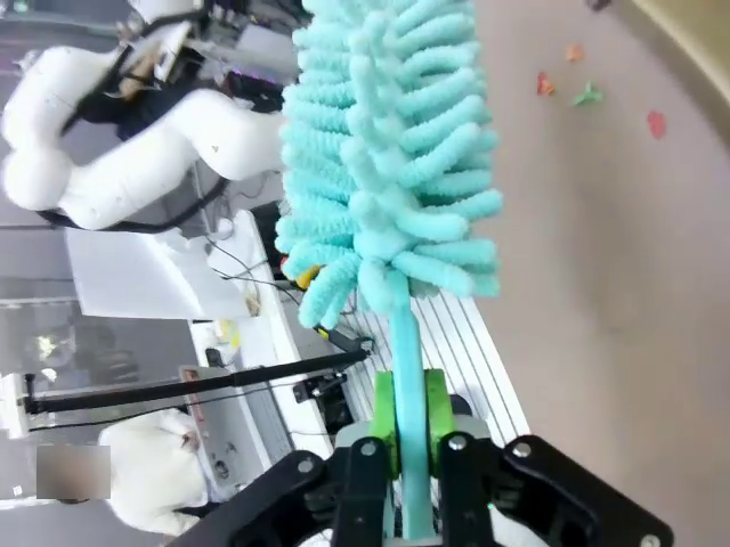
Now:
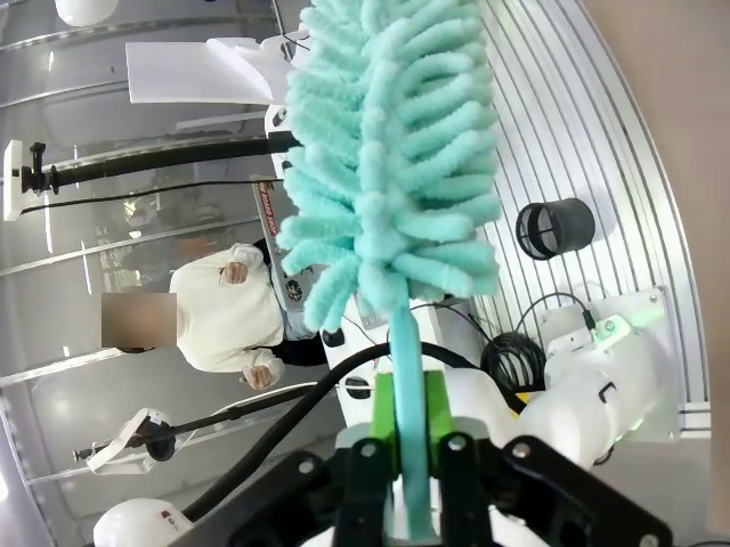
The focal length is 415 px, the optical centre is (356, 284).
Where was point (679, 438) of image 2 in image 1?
out of view
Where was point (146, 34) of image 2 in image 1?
hidden
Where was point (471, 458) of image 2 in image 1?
on the gripper
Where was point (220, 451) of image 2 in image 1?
out of view
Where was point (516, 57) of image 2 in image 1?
hidden
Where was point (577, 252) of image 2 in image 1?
hidden
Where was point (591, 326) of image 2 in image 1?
hidden
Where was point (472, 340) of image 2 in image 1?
hidden
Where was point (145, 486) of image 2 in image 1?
out of view
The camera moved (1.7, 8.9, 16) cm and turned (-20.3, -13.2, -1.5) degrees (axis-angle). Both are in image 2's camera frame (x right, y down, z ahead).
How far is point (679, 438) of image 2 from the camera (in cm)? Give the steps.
Same point in image 1: out of view, so can't triangulate
Estimated depth ~ 40.0 cm
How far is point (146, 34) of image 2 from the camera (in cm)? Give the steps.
Same point in image 1: hidden, so can't triangulate
Estimated depth ~ 272.7 cm
